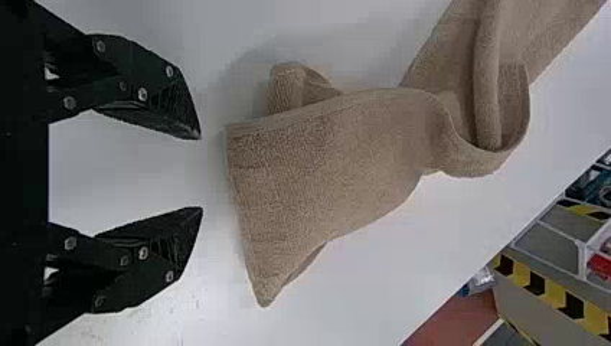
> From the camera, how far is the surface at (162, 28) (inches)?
I'd estimate 7.6 inches.
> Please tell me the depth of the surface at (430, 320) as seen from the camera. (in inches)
Roughly 81.2 inches from the viewpoint.
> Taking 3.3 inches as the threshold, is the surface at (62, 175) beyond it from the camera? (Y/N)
Y.
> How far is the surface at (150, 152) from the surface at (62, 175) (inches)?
I'd say 2.1 inches.
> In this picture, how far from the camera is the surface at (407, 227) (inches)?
Somewhere near 14.3 inches.
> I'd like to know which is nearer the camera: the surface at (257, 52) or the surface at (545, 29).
The surface at (257, 52) is in front.
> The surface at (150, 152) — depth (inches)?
The camera is 8.4 inches from the surface at (150, 152).
